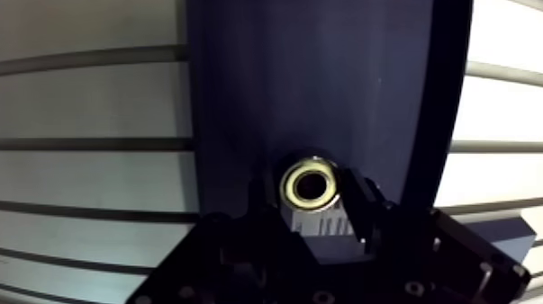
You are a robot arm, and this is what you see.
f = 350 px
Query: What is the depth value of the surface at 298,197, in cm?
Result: Looks like 18.0 cm.
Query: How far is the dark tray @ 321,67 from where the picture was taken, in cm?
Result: 16.3 cm or so.
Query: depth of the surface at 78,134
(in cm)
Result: 17.4 cm or so.
